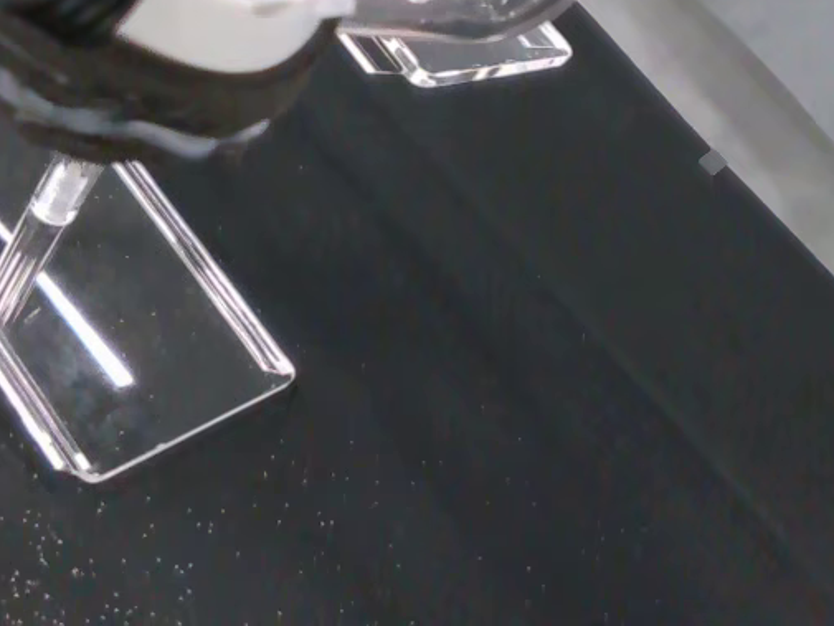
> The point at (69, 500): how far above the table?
It's 0.0 cm up.
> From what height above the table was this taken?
It's 29.3 cm up.
